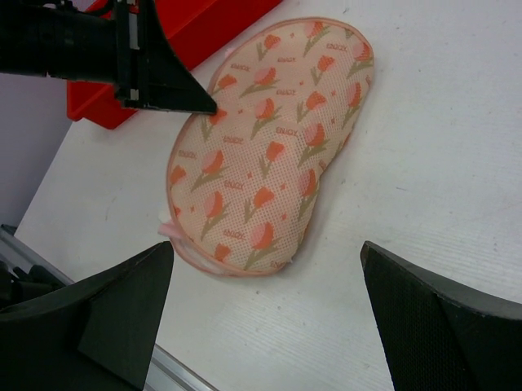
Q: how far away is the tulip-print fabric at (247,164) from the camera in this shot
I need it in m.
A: about 0.347 meters
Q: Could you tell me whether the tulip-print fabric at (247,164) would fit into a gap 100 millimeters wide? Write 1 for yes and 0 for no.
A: 0
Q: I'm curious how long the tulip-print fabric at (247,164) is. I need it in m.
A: about 0.326 meters
